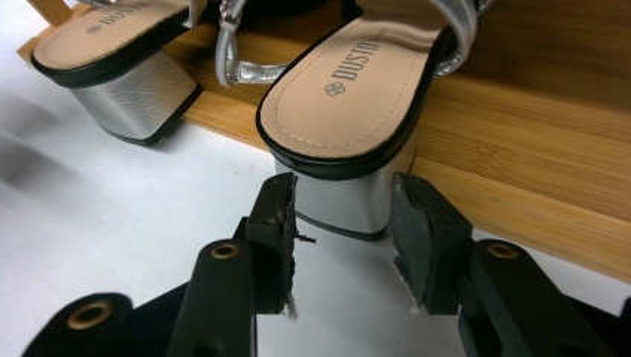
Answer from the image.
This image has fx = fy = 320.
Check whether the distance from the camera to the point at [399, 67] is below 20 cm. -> yes
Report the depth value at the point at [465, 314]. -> 7.1 cm
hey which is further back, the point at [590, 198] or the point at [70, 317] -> the point at [590, 198]
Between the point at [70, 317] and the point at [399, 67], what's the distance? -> 11.0 cm
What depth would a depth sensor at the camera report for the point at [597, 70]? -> 16.3 cm
